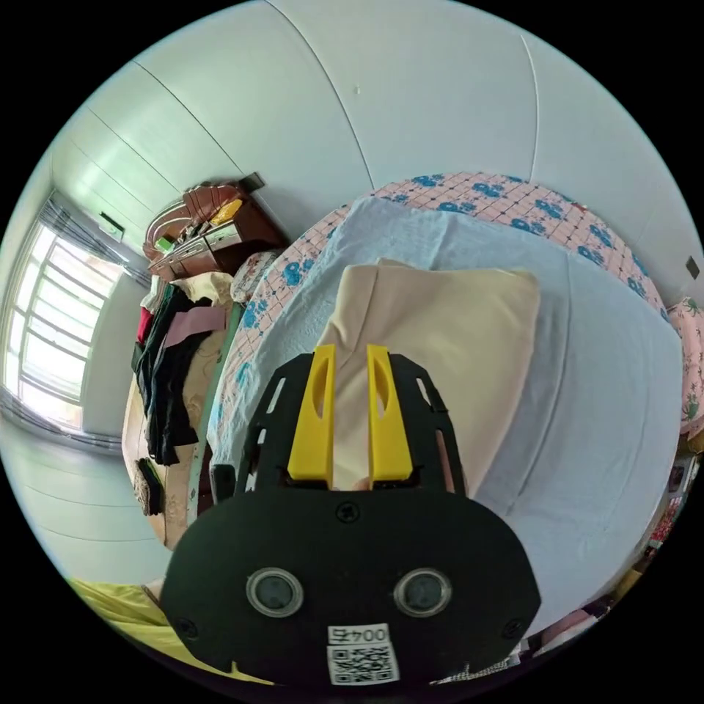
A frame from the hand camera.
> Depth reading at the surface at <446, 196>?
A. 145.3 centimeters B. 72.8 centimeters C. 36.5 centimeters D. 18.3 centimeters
C
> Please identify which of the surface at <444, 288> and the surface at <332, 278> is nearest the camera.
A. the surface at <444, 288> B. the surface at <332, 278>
A
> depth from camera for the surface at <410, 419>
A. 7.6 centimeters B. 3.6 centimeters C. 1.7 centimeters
A
